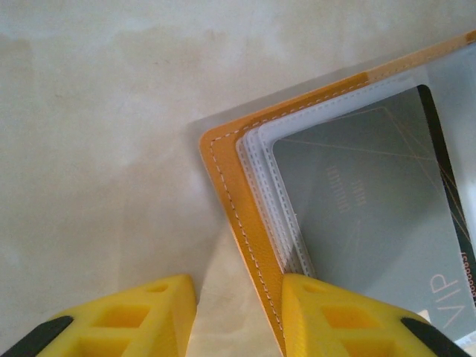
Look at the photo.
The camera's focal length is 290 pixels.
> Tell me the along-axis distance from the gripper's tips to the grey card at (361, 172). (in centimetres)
The forward offset of the grey card at (361, 172) from the gripper's fingertips along the gripper's axis is 1.6 cm.
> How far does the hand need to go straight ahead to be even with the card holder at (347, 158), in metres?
Along where the gripper points, the separation between its tips and the card holder at (347, 158) is 0.017 m.
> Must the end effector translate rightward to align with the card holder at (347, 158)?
Yes.
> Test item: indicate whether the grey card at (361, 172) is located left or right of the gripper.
With respect to the fingers, the grey card at (361, 172) is located on the right.
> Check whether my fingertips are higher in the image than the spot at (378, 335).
Yes.
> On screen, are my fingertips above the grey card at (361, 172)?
No.
